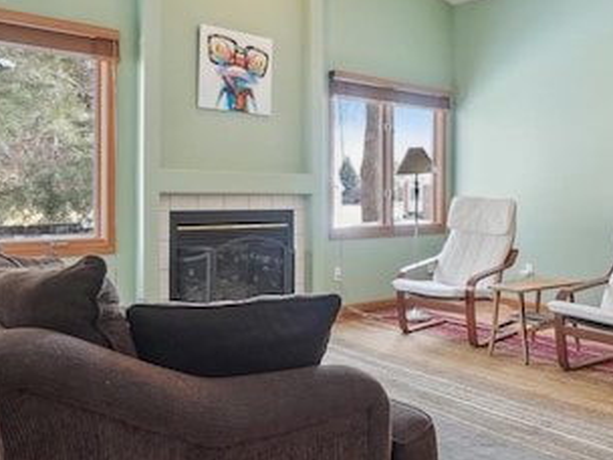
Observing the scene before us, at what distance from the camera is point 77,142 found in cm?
419

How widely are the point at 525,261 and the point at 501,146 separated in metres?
1.13

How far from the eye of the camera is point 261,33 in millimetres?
4757

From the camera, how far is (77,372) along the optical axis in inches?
38.4

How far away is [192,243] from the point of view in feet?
14.8

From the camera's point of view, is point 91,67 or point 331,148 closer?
point 91,67

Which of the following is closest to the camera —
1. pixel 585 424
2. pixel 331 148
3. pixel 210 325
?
pixel 210 325

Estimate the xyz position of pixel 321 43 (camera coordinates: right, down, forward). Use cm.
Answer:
(15, -159, 490)

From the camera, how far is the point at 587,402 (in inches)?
111

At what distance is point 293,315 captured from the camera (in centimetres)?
132

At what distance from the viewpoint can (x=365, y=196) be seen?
542cm

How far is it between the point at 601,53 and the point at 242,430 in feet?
15.1

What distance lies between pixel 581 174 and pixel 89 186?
386 cm

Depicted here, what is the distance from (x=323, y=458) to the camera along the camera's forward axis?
123 cm

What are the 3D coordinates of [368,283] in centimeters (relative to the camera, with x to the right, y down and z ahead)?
(60, 49, 534)

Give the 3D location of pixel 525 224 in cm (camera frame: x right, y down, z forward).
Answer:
(205, -5, 517)

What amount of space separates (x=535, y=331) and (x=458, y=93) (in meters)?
2.76

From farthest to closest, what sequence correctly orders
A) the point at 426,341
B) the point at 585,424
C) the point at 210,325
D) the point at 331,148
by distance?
the point at 331,148 → the point at 426,341 → the point at 585,424 → the point at 210,325

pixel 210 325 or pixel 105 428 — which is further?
pixel 210 325

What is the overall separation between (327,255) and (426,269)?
3.59 ft

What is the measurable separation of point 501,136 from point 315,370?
4.63m

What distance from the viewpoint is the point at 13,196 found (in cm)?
396

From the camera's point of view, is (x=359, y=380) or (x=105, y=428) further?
(x=359, y=380)
